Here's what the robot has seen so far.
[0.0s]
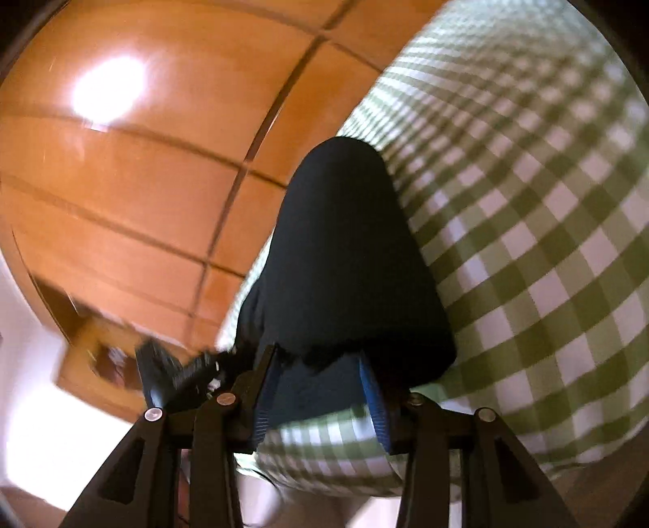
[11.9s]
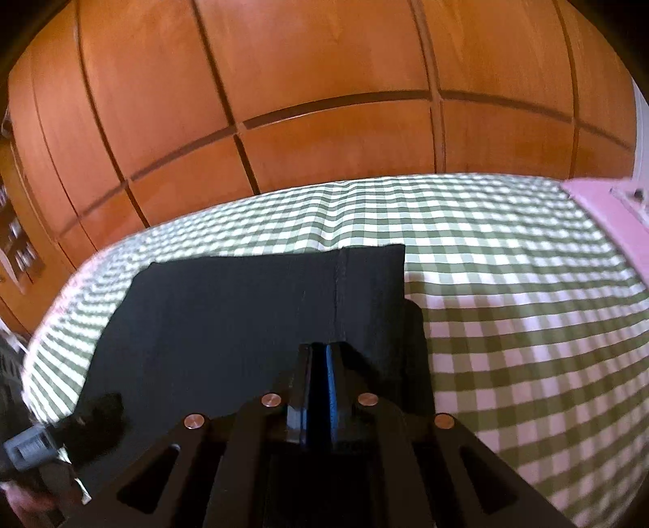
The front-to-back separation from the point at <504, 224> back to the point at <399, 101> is 8.8cm.
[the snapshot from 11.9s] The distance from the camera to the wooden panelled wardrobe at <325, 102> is 36.5cm.
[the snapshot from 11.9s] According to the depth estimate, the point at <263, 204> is 42.1cm from the camera.
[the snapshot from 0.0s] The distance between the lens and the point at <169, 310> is 95.9cm.
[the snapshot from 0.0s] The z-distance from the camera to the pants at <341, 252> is 13.0cm.
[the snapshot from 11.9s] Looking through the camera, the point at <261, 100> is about 37.1cm away.
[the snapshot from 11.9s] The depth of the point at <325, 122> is 39.2cm.
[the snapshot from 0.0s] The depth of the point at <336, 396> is 14.2cm.
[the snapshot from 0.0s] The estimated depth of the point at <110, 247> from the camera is 69.6cm.
